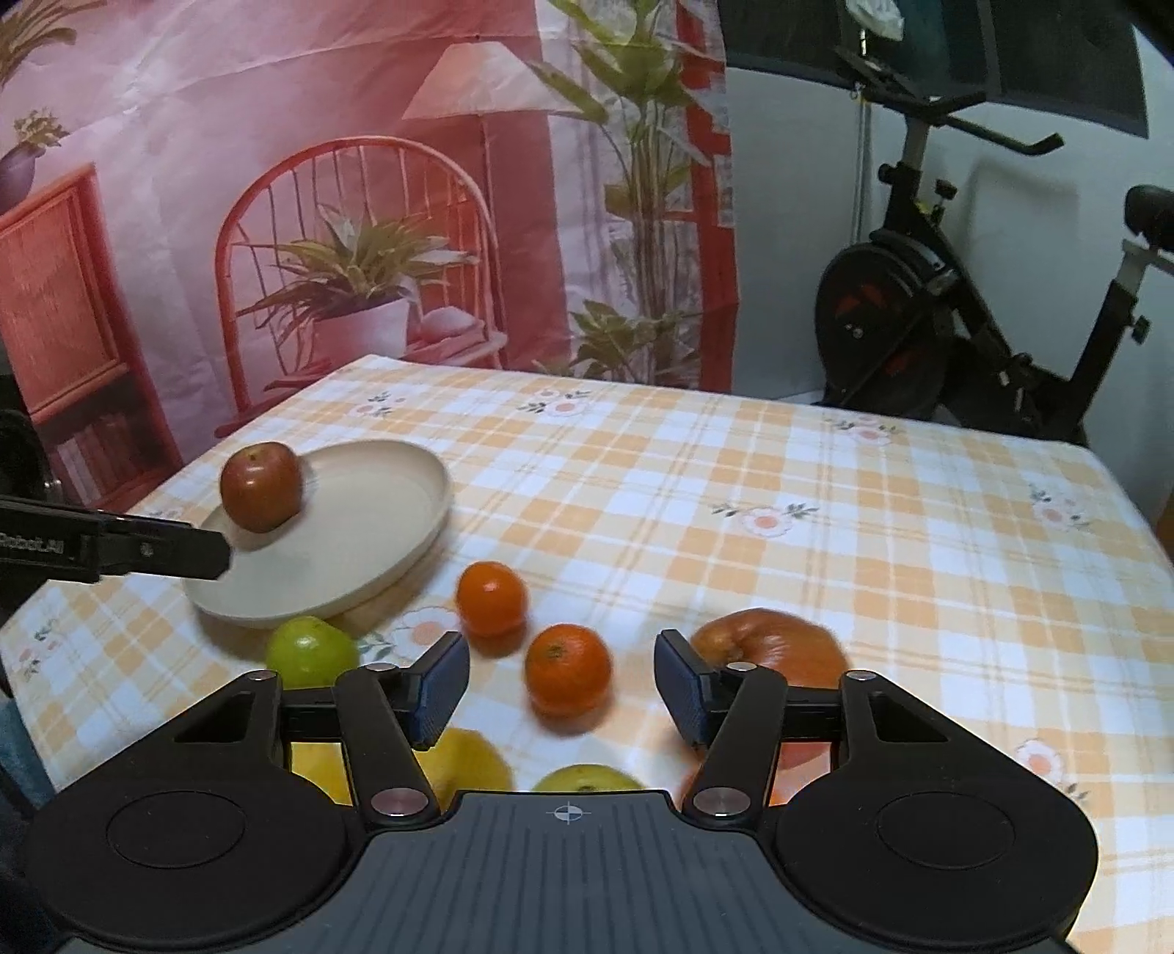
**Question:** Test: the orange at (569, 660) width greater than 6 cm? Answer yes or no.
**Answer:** no

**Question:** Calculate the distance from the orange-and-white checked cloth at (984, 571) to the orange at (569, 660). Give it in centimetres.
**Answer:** roughly 25.7 cm

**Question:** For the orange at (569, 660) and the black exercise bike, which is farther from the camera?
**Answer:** the black exercise bike

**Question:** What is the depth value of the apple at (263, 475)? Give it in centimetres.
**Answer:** roughly 33.9 cm

